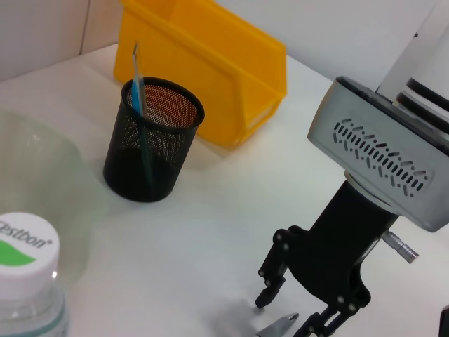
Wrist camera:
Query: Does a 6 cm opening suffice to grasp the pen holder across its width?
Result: Nope.
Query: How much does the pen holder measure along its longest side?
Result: I'd guess 12.9 cm.
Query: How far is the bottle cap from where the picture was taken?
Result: Approximately 18.9 cm.
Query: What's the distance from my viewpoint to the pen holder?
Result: Roughly 39.9 cm from the viewpoint.
